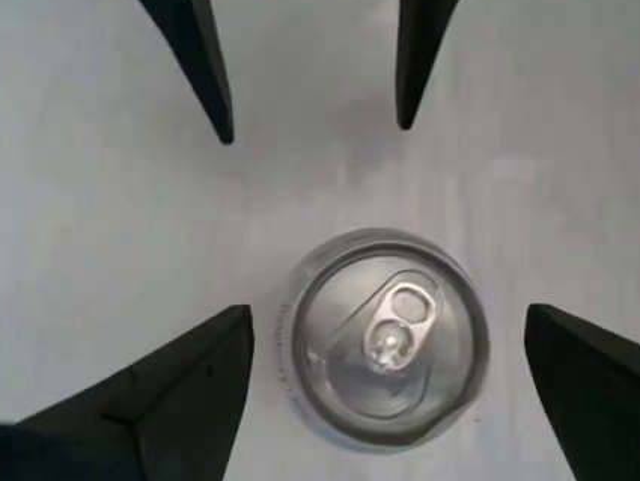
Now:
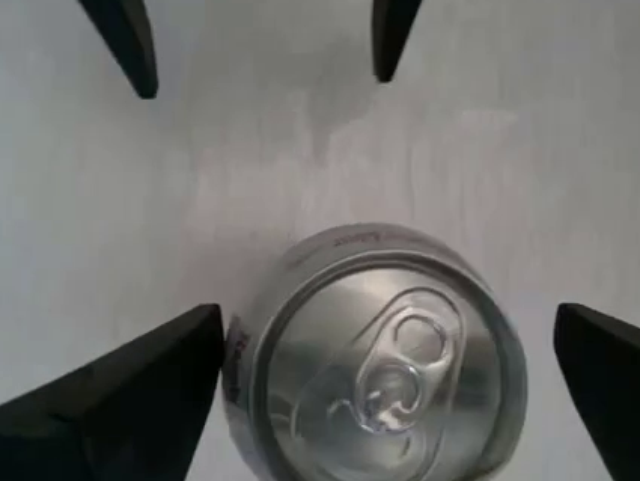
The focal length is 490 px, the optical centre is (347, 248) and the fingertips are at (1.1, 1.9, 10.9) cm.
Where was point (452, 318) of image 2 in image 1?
[433, 291]
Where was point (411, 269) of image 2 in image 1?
[404, 256]
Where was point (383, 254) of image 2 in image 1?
[382, 244]
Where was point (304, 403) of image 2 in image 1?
[328, 350]
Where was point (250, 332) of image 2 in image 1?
[289, 303]
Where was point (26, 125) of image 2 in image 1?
[126, 172]
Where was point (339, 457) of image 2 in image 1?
[355, 392]
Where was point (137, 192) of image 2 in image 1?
[212, 222]
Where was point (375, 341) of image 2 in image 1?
[378, 306]
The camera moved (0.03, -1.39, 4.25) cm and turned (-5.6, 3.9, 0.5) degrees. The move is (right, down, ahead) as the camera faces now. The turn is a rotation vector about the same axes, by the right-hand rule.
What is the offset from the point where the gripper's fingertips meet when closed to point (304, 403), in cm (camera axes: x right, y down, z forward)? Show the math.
Match in image 1: (328, 350)
Lens distortion: small
With the camera's turn undone = (328, 350) rotated by (5.6, -3.9, -0.5) degrees = (296, 302)
Shift in y = 302 − 403 = -101 px
Pixels from centre = 302 − 248 = 54 px
Depth = (focal length × move down − pixels from centre × move ahead) ÷ shift = (490 × (-1.39) − 54 × 4.25) ÷ (-101) = (-681.1 − 229.5) ÷ (-101) = -910.6 ÷ (-101) = 9.0 cm
Right of the camera = (x − centre x) × depth ÷ focal length = (304 − 347) × 9.0 ÷ 490 = -0.8 cm
Down from the camera = (y − centre y) × depth ÷ focal length = (403 − 248) × 9.0 ÷ 490 = 2.8 cm
Offset = (right, down, depth) − fingertips = (-0.8, 2.8, 9.0) − (1.1, 1.9, 10.9) = (-1.9, 0.9, -1.9) cm
Between the fingers? yes
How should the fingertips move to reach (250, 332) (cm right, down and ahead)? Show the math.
Match in image 1: (289, 303)
Lens distortion: small
With the camera's turn undone = (289, 303) rotated by (5.6, -3.9, -0.5) degrees = (256, 256)
Shift in y = 256 − 332 = -76 px
Pixels from centre = 256 − 248 = 8 px
Depth = (focal length × move down − pixels from centre × move ahead) ÷ shift = (490 × (-1.39) − 8 × 4.25) ÷ (-76) = (-681.1 − 34) ÷ (-76) = -715.1 ÷ (-76) = 9.4 cm
Right of the camera = (x − centre x) × depth ÷ focal length = (250 − 347) × 9.4 ÷ 490 = -1.9 cm
Down from the camera = (y − centre y) × depth ÷ focal length = (332 − 248) × 9.4 ÷ 490 = 1.6 cm
Offset = (right, down, depth) − fingertips = (-1.9, 1.6, 9.4) − (1.1, 1.9, 10.9) = (-3.0, -0.3, -1.5) cm
Between the fingers? maybe
